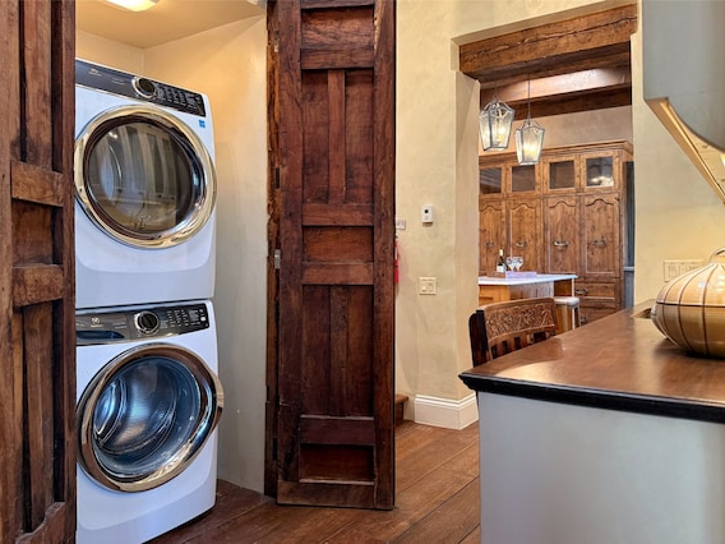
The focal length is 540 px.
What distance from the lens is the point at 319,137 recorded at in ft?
7.97

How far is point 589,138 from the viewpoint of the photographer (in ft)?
23.5

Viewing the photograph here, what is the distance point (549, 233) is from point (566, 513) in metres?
6.14

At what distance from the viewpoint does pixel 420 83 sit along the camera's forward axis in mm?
3562

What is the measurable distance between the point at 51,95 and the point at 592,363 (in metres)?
1.30

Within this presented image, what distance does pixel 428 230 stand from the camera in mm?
3517

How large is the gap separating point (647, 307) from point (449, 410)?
57.6 inches

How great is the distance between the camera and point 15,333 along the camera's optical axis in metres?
1.07

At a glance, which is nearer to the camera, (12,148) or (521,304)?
(12,148)

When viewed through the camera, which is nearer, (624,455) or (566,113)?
(624,455)

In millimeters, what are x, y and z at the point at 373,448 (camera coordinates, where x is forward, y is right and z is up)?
(2365, 48, -777)

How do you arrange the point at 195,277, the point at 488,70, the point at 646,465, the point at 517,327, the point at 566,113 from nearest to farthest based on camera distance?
the point at 646,465, the point at 517,327, the point at 195,277, the point at 488,70, the point at 566,113

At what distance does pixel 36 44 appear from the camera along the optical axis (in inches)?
44.2

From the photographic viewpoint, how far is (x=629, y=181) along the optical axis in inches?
245

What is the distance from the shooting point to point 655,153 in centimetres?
270

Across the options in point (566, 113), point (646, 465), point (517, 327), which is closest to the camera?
point (646, 465)

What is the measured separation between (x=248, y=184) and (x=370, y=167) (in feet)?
2.05

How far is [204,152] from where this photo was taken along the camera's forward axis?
2.24m

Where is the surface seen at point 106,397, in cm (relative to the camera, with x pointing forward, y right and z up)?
(202, -95, -47)

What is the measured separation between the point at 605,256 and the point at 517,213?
3.93 feet

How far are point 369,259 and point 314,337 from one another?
17.1 inches

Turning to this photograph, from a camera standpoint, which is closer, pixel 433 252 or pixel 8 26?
pixel 8 26

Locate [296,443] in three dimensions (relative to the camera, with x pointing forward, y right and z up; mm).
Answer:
(2396, -291, -762)
